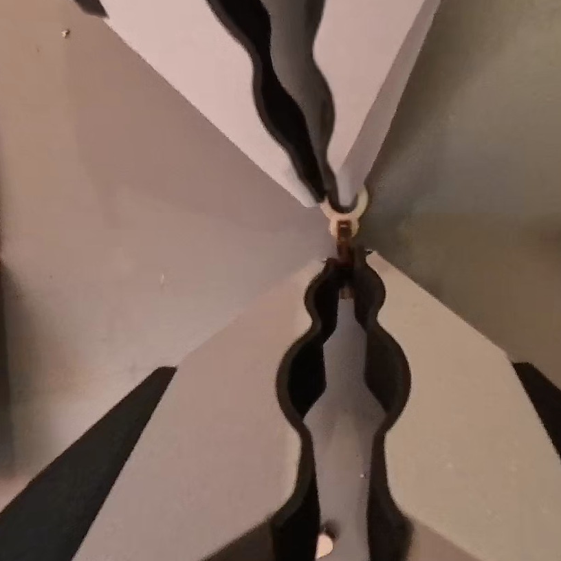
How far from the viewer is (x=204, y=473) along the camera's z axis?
0.248 ft

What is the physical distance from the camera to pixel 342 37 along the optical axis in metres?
0.101

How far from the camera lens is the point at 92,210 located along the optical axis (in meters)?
0.167

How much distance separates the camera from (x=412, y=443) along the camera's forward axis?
3.01 inches

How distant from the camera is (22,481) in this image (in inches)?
7.10

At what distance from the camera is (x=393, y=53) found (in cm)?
10.3
